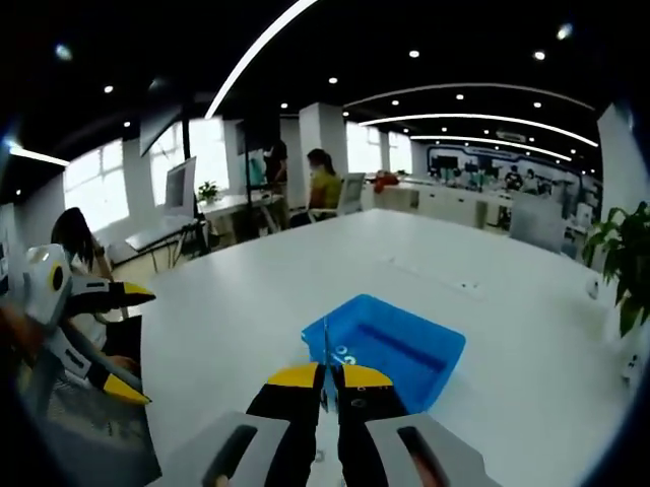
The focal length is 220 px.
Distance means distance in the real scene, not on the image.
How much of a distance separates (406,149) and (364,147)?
1.280 m

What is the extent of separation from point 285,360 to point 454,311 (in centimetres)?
29.4

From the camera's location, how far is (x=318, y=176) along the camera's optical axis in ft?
6.333

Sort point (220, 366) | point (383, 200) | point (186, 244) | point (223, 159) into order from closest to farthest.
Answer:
1. point (220, 366)
2. point (186, 244)
3. point (383, 200)
4. point (223, 159)

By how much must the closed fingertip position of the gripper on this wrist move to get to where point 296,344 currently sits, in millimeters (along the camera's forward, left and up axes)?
(172, 50, -63)

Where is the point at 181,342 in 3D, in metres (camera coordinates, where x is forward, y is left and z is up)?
(0.287, 0.249, -0.142)

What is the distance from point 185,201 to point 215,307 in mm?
512

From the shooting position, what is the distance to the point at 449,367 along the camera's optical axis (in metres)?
0.178

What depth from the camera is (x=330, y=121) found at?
368.8cm

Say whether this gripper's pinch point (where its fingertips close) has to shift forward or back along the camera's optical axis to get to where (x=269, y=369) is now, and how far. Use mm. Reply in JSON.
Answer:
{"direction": "forward", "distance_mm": 127}

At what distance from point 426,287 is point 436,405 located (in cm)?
26.6

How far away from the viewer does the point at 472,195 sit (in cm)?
209.4

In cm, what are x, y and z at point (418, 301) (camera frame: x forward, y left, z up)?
(37.1, -17.1, -7.9)

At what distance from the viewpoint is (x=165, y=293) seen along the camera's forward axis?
43.5 centimetres

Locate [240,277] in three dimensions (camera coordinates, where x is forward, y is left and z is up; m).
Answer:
(0.503, 0.215, -0.044)

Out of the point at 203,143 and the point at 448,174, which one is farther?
the point at 448,174

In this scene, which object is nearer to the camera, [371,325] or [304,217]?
[371,325]

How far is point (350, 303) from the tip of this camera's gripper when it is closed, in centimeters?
17.5

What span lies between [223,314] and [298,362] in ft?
0.623

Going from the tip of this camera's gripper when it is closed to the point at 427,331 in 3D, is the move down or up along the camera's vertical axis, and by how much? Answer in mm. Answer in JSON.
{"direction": "down", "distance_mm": 30}

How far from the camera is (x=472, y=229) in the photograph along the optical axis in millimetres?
764

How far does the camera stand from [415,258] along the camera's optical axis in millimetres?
543

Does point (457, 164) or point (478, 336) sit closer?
point (478, 336)

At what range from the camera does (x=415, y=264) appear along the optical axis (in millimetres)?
511

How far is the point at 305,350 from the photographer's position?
0.936ft

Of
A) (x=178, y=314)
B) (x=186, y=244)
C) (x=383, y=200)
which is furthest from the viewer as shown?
(x=383, y=200)

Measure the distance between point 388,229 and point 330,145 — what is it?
12.481 ft
